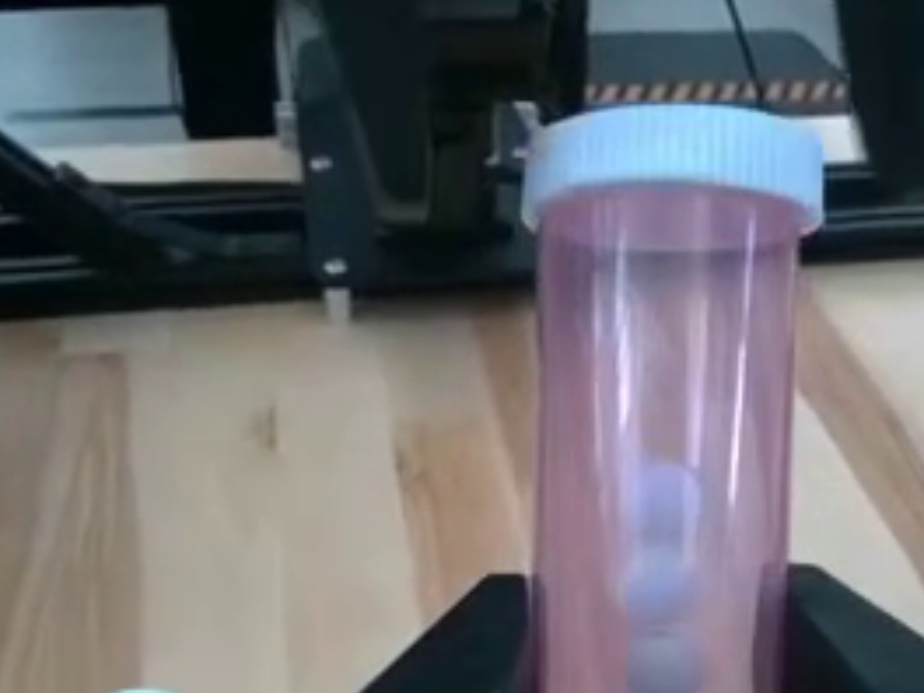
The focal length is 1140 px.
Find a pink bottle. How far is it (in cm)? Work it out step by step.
Pixel: (673, 197)
Endpoints: (540, 490), (785, 490)
Size in the image = 785 − 540 = 245 px
Real size ≈ 2.1 cm
Depth = focal length × real size ÷ size in the image = 1140 × 2.1 ÷ 245 = 9.8 cm
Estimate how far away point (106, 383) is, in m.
0.468
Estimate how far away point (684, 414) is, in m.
0.096
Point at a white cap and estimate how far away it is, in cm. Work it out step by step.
Pixel: (719, 145)
Endpoints: (530, 168), (824, 168)
Size in the image = 824 − 530 = 294 px
Real size ≈ 2.5 cm
Depth = focal length × real size ÷ size in the image = 1140 × 2.5 ÷ 294 = 9.7 cm
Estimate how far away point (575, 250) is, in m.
0.099
